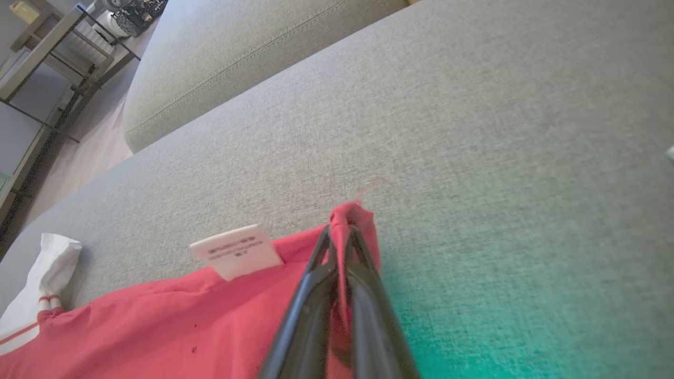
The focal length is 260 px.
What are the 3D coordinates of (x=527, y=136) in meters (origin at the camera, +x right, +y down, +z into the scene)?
(0.083, -0.032, 0.111)

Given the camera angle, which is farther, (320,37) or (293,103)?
(320,37)

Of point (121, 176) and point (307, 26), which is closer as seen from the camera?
point (121, 176)

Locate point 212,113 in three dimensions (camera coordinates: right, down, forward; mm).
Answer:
(-132, -102, 273)

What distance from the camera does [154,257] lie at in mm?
179

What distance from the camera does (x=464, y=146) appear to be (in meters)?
0.12

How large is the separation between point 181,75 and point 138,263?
367mm

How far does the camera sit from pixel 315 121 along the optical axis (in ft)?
0.57

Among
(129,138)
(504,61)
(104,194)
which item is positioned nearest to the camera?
(504,61)

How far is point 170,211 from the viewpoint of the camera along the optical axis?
19.6 centimetres

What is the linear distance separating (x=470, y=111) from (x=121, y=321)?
0.723ft

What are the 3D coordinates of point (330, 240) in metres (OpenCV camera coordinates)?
(-0.002, 0.011, 0.090)

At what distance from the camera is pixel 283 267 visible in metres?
0.12

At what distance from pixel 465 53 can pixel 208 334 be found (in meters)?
0.21

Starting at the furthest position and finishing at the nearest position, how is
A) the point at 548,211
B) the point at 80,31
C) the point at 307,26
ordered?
the point at 80,31 > the point at 307,26 > the point at 548,211

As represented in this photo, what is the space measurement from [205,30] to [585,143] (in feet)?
1.73

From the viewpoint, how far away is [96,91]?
6.757 ft

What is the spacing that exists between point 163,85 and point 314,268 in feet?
1.67

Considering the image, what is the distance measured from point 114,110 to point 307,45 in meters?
1.95

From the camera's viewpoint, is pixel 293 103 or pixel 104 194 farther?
pixel 104 194

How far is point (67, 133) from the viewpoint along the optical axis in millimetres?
1889

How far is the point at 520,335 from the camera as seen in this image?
0.08m

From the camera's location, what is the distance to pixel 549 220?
0.09 meters
